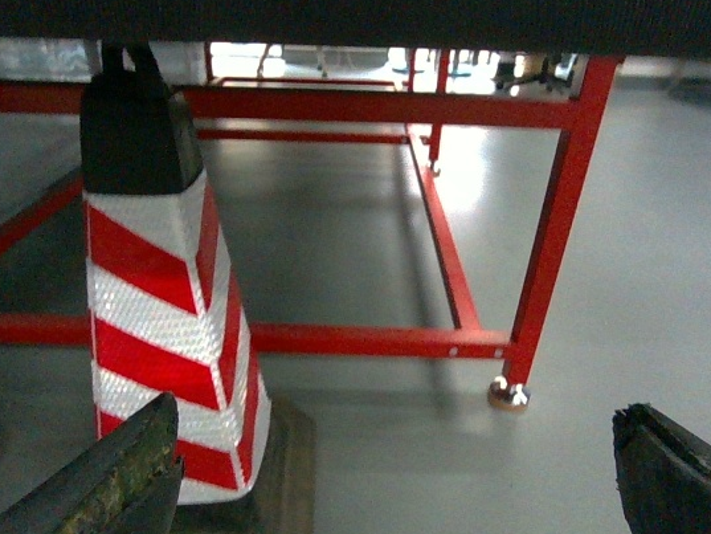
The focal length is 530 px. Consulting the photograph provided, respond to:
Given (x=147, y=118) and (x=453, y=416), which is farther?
(x=453, y=416)

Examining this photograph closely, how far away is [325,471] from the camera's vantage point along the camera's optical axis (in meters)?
0.865

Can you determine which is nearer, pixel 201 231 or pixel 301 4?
pixel 301 4

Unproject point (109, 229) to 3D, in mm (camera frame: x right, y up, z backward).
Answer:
(-255, 38, -550)

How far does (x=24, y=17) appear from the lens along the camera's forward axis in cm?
18.6

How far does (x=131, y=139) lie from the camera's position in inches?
20.55

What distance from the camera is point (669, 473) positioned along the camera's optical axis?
8.3 cm

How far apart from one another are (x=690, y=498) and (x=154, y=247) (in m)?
0.550

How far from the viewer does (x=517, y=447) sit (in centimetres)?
92.4

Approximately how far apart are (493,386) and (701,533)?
1.004 meters

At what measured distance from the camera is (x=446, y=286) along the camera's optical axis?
3.778ft

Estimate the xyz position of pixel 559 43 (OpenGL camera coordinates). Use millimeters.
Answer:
(68, 74, -180)

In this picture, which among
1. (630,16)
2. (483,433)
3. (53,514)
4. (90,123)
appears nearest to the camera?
(53,514)

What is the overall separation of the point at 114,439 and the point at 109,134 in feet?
1.658

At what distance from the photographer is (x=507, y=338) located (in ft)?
3.156

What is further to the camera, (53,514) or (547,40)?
(547,40)

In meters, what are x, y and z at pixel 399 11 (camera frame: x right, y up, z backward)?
(0.015, 0.085, -0.179)

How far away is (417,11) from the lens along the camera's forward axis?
17.9cm

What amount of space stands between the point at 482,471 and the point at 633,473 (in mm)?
859

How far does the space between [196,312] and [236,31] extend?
0.448 meters

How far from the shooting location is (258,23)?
0.600 ft

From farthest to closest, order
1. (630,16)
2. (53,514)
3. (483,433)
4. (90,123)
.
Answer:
(483,433)
(90,123)
(630,16)
(53,514)
